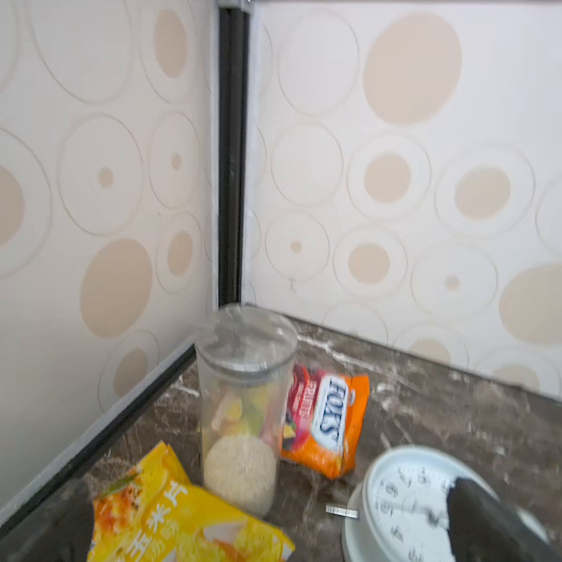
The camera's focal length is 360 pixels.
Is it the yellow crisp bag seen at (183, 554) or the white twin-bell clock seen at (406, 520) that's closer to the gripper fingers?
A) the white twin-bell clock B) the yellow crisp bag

B)

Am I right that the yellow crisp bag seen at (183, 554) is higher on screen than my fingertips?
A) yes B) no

B)

